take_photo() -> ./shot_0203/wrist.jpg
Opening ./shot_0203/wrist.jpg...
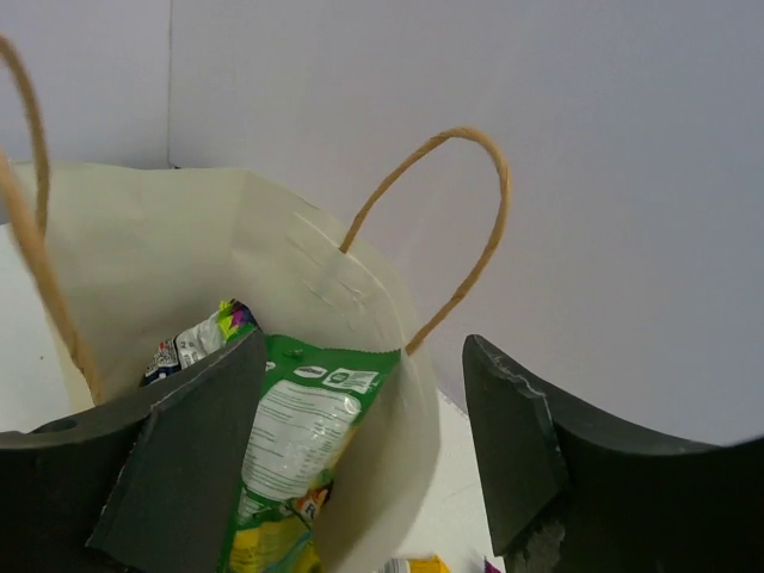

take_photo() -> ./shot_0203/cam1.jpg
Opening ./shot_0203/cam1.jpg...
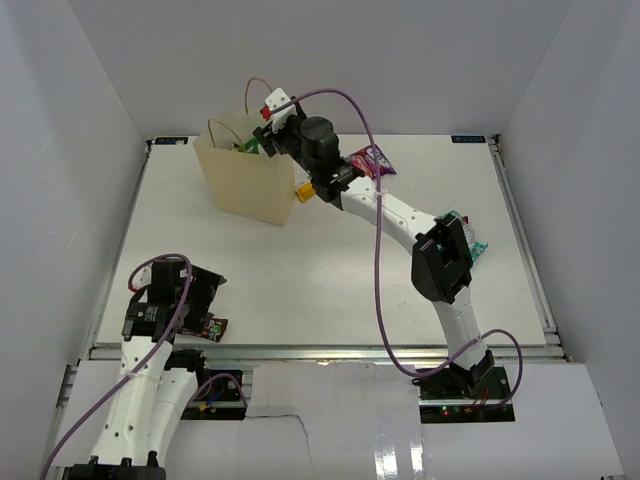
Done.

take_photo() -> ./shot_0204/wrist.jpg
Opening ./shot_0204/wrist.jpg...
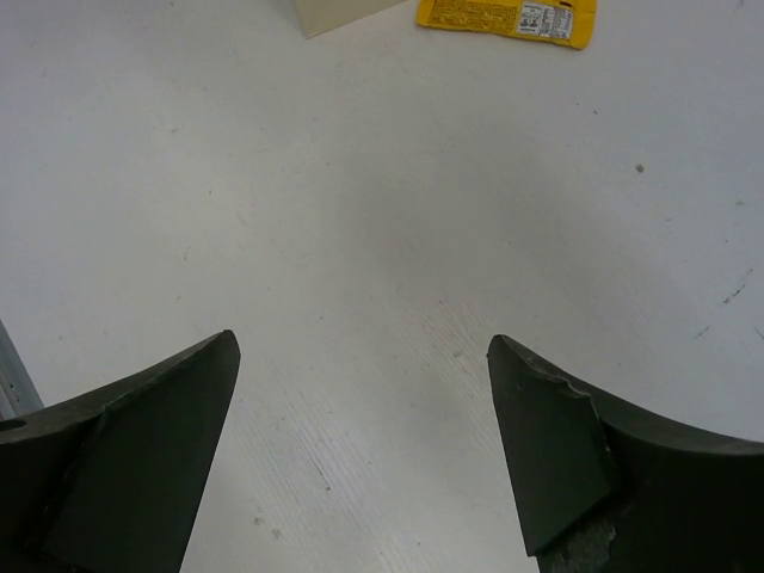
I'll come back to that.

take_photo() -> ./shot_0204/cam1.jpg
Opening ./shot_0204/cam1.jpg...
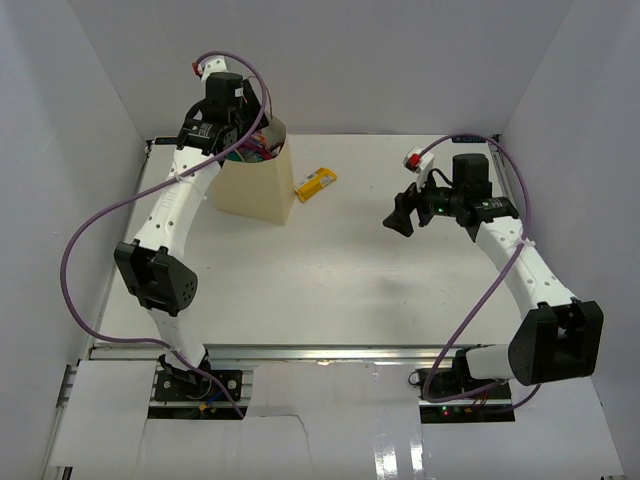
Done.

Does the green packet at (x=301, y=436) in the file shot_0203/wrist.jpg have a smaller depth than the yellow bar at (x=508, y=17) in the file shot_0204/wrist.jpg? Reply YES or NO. YES
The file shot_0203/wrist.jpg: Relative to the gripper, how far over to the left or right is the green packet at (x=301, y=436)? Left 3.3 centimeters
